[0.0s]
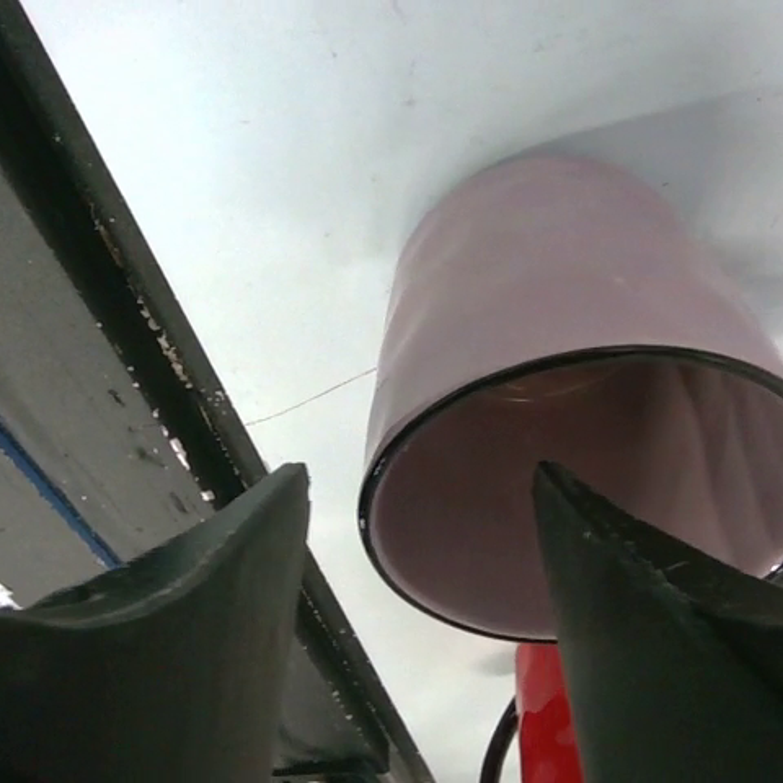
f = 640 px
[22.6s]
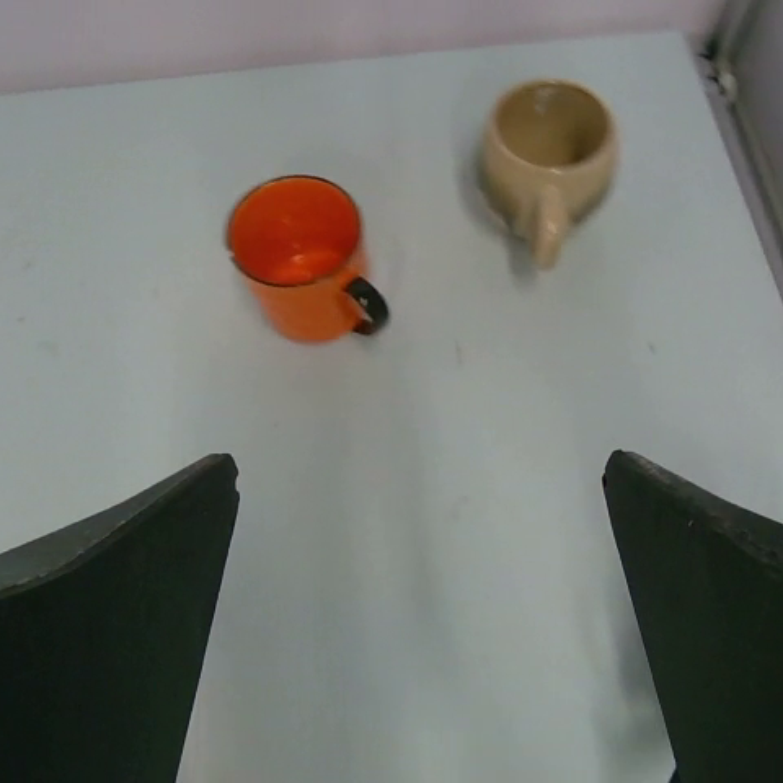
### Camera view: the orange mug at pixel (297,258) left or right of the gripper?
left

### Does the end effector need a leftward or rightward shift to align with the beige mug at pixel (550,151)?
right

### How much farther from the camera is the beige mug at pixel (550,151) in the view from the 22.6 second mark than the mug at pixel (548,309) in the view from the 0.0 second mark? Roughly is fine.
38 cm

